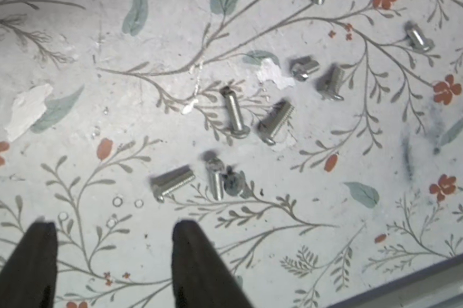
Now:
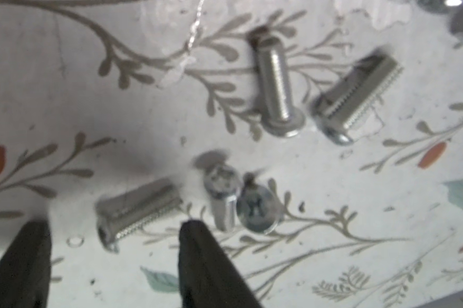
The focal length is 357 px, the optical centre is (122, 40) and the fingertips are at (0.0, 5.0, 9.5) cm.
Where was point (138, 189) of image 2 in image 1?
[172, 171]
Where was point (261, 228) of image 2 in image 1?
[238, 198]
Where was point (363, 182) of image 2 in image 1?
[295, 178]
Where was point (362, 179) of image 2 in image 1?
[293, 176]
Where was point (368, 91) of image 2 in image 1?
[281, 119]
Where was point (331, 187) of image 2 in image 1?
[276, 179]
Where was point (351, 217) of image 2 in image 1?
[293, 204]
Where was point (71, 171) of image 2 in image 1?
[140, 157]
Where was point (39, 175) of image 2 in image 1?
[125, 158]
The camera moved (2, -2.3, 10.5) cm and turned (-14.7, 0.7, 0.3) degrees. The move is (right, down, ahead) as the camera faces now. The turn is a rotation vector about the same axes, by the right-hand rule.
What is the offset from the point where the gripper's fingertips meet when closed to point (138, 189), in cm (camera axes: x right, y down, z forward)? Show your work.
Same point in image 1: (172, 171)
Lens distortion: small
Without the rotation = (172, 171) rotated by (14.7, -0.7, -0.3) degrees = (165, 74)
Disparity in y = 74 - 189 = -115 px
Pixels from centre = 74 - 40 = 34 px
Depth = (focal length · move down - pixels from centre · move ahead) / disparity = (357 · (-2.3) - 34 · 10.5) / (-115) = (-821.1 - 357) / (-115) = -1178.1 / (-115) = 10.2 cm
Right of the camera ≈ 0.5 cm
Down from the camera ≈ 4.0 cm
Offset = (right, down, depth) - fingertips = (0.5, 4.0, 10.2) - (0.0, 5.0, 9.5) = (0.5, -1.0, 0.7) cm
Between the fingers? maybe
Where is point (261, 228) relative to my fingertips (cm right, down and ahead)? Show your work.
Same point in image 1: (238, 198)
Lens distortion: small
Without the rotation = (238, 198) rotated by (14.7, -0.7, -0.3) degrees = (225, 97)
Disparity in y = 97 - 228 = -131 px
Pixels from centre = 97 - 40 = 57 px
Depth = (focal length · move down - pixels from centre · move ahead) / disparity = (357 · (-2.3) - 57 · 10.5) / (-131) = (-821.1 - 598.5) / (-131) = -1419.6 / (-131) = 10.8 cm
Right of the camera ≈ 4.2 cm
Down from the camera ≈ 5.4 cm
Offset = (right, down, depth) - fingertips = (4.2, 5.4, 10.8) - (0.0, 5.0, 9.5) = (4.2, 0.4, 1.3) cm
Between the fingers? maybe
